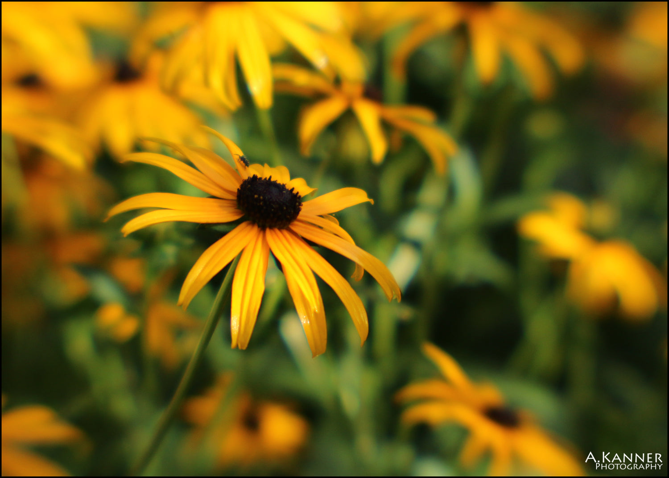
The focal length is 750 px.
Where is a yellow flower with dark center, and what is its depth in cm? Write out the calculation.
Location: (262, 235)
Endpoints: (125, 156), (398, 299)
Size in the image = √((398 - 125)² + (299 - 156)²) = 308 px
Actual size ≈ 7.9 cm
Distance = focal length · actual size / size in the image = 750 · 7.9 / 308 = 19.2 cm
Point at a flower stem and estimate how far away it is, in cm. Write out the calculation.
Location: (187, 374)
Endpoints: (138, 475), (239, 258)
Size in the image = √((239 - 138)² + (475 - 258)²) = 239 px
Actual size ≈ 5.9 cm
Distance = focal length · actual size / size in the image = 750 · 5.9 / 239 = 18.5 cm
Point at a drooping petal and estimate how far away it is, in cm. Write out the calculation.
Location: (173, 203)
Endpoints: (112, 207), (236, 205)
Size in the image = √((236 - 112)² + (207 - 205)²) = 124 px
Actual size ≈ 3.1 cm
Distance = focal length · actual size / size in the image = 750 · 3.1 / 124 = 18.8 cm
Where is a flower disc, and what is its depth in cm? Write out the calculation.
Location: (268, 202)
Endpoints: (237, 190), (298, 215)
Size in the image = √((298 - 237)² + (215 - 190)²) = 66 px
Actual size ≈ 1.7 cm
Distance = focal length · actual size / size in the image = 750 · 1.7 / 66 = 19.3 cm
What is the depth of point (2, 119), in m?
0.256
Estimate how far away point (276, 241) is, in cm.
19.2
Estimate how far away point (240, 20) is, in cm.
25.9
